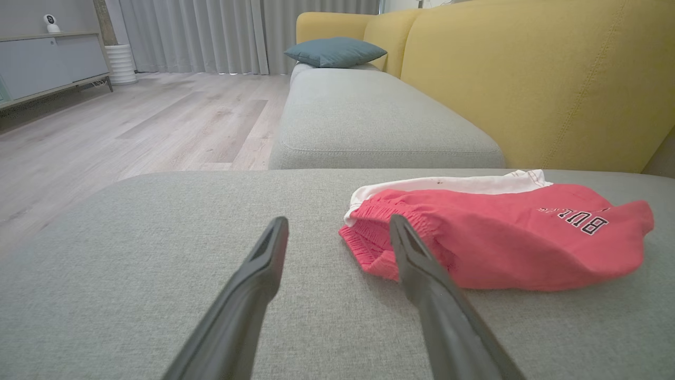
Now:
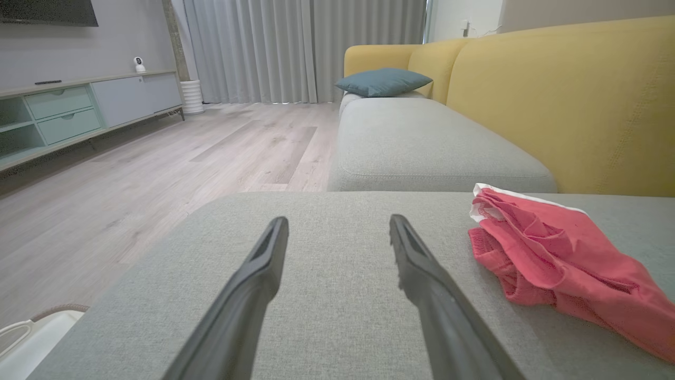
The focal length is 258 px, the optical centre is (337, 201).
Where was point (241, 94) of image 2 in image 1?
[182, 62]
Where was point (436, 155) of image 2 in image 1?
[386, 128]
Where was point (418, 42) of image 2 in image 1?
[374, 12]
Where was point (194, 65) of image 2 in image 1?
[123, 27]
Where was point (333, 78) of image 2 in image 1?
[284, 47]
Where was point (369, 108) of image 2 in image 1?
[320, 79]
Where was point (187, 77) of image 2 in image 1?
[114, 40]
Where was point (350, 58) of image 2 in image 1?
[302, 25]
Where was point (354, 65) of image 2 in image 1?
[306, 33]
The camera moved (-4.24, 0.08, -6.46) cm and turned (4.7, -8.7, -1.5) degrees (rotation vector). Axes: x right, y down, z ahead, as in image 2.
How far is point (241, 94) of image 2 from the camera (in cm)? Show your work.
Match in image 1: (182, 62)
Lens distortion: small
Corrected for the turn = (182, 62) rotated by (-4.7, 8.7, 1.5) degrees = (239, 94)
Disparity in x = 239 − 241 = -2 px, too small to triangulate
Estimated depth ≈ 365.2 cm
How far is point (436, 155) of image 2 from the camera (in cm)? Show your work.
Match in image 1: (386, 128)
Lens distortion: small
Corrected for the turn = (386, 128) rotated by (-4.7, 8.7, 1.5) degrees = (428, 150)
Disparity in x = 428 − 436 = -8 px, too small to triangulate
Estimated depth ≈ 65.7 cm
